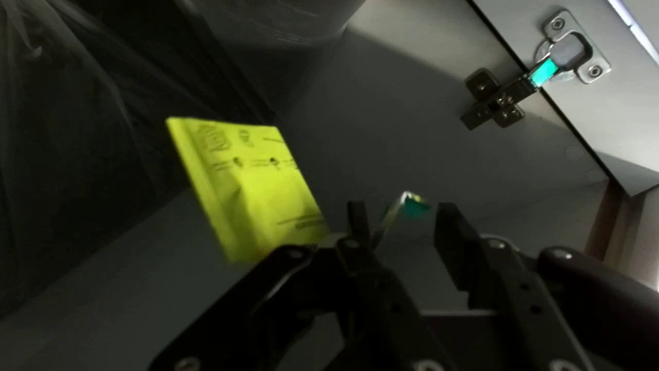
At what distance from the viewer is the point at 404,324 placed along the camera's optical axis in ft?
0.27

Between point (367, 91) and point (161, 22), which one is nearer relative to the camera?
point (161, 22)

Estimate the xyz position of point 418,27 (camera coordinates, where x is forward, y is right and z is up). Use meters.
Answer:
(0.329, 0.076, 0.139)

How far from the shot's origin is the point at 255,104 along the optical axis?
450 mm

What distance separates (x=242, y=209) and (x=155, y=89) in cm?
29.8

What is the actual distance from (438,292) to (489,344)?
303 millimetres

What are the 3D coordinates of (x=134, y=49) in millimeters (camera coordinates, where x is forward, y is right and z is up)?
(364, -190, 132)

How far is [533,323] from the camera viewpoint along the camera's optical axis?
0.08m

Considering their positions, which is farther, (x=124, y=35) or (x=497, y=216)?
(x=497, y=216)

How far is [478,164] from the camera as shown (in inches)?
14.74

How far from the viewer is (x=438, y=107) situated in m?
0.36

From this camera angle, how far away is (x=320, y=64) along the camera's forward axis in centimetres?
40.1

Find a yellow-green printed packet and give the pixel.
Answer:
(257, 180)

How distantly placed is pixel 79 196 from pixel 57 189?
1.8 cm

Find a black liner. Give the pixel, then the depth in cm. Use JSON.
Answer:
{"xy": [56, 134], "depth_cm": 32.5}

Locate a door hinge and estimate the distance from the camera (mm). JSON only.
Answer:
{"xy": [499, 100], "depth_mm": 309}

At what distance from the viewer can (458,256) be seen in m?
0.14

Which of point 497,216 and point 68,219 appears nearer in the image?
point 68,219

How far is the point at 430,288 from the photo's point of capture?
0.39 meters

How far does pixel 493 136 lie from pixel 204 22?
282 millimetres
